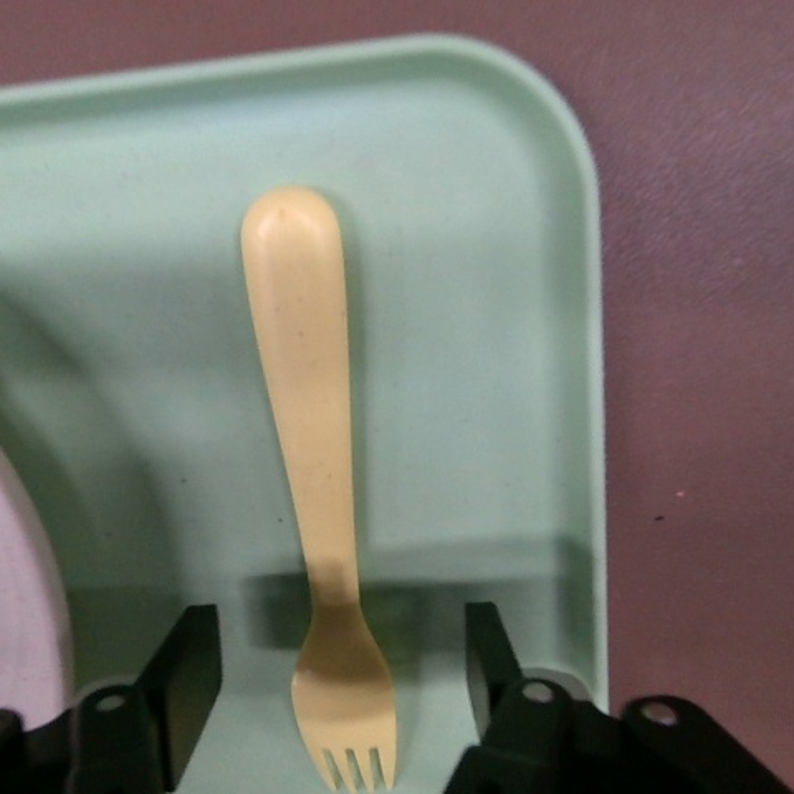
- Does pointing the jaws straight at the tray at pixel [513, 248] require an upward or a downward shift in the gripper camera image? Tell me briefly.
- Up, as the camera sees it.
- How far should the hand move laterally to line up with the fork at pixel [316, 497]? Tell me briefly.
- Something like 0.5 centimeters left.
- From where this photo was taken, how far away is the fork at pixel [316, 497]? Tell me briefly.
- Around 14.8 centimeters.
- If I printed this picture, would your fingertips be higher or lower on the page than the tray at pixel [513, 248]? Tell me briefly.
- In the picture, the fingertips appear lower than the tray at pixel [513, 248].
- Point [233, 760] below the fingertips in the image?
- Yes.
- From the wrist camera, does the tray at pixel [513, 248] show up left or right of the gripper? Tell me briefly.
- Confirmed: right.
